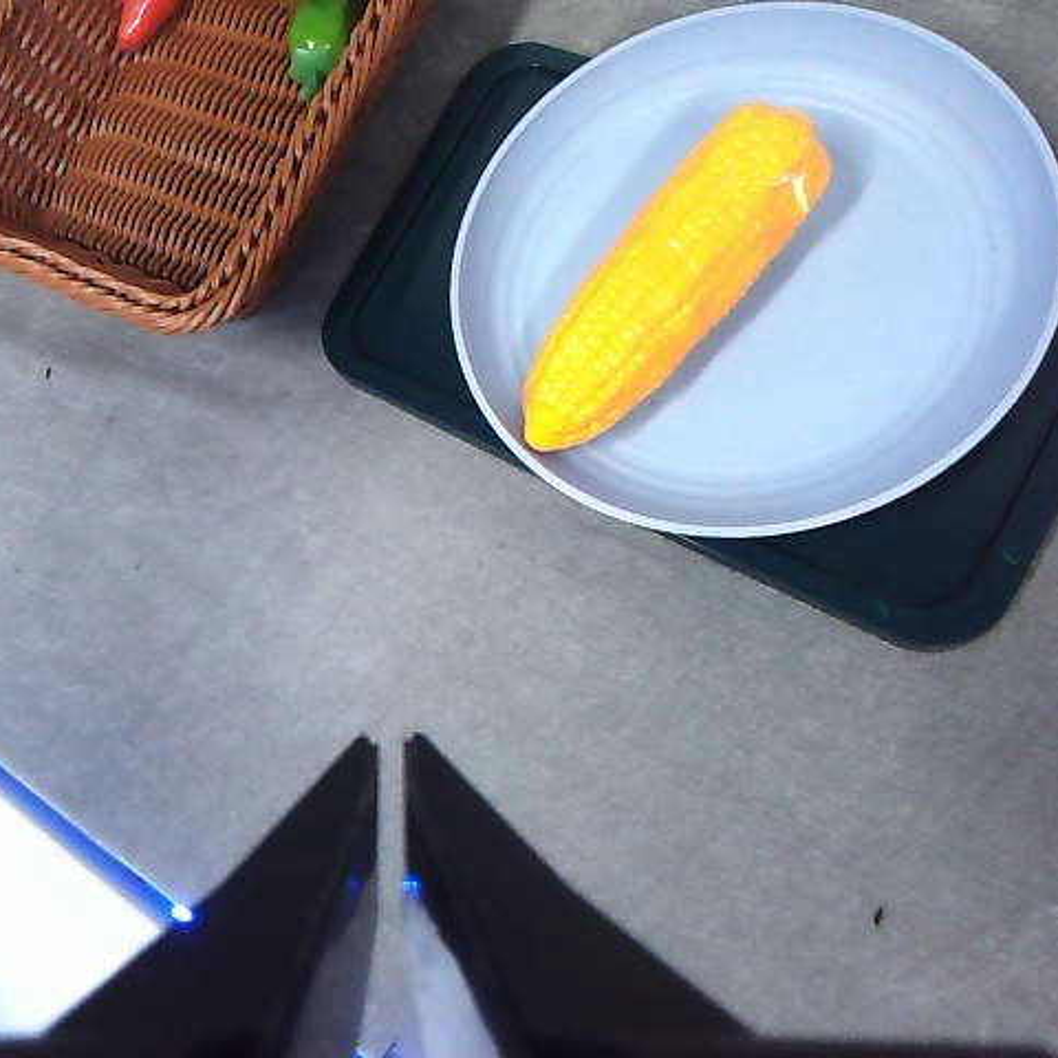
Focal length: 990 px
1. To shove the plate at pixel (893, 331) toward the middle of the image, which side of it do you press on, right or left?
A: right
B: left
A: right
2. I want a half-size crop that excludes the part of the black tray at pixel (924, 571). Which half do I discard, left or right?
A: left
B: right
B: right
